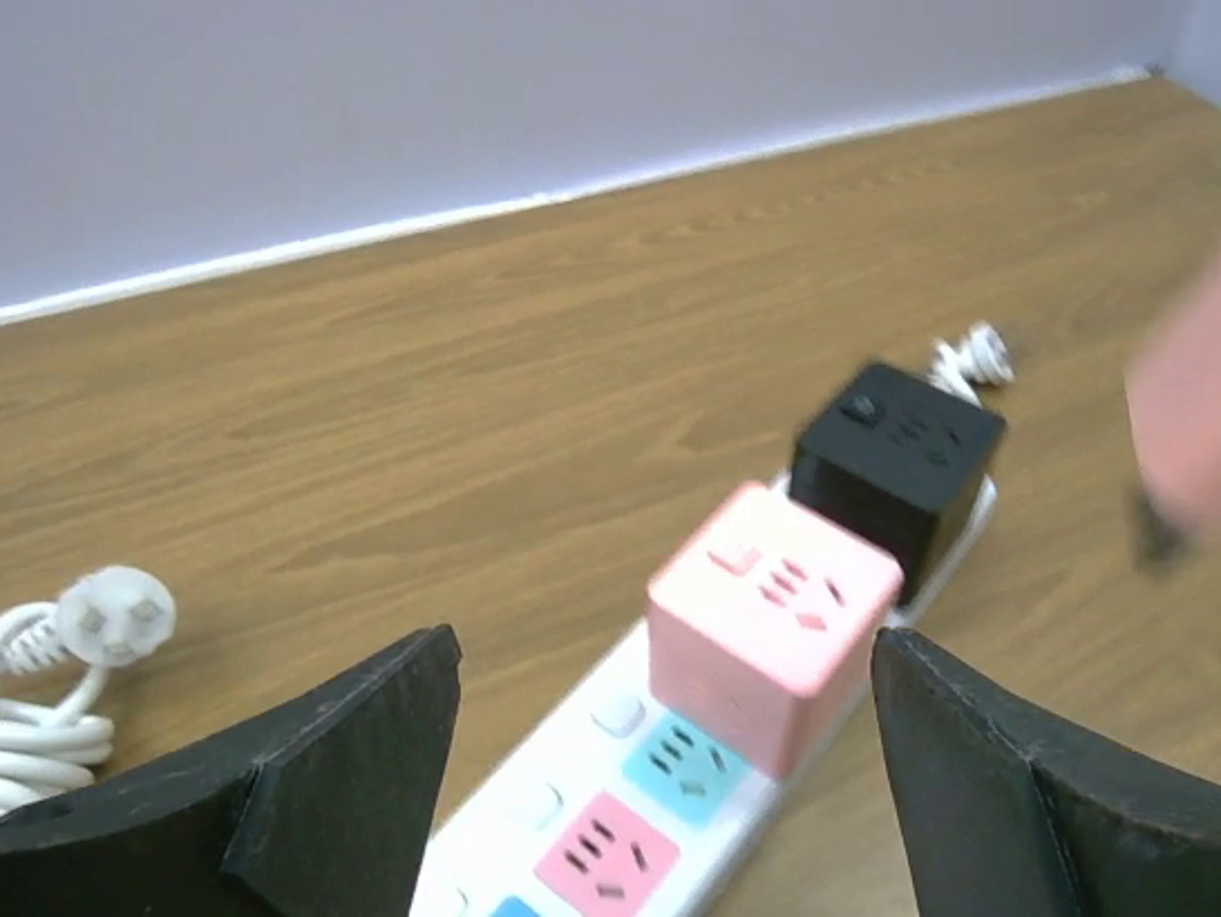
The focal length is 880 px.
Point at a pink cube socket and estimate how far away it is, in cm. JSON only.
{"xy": [770, 604], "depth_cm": 26.0}
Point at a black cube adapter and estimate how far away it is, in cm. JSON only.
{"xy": [888, 464], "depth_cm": 29.9}
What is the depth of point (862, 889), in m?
0.296
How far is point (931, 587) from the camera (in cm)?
37.0
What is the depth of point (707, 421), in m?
0.437
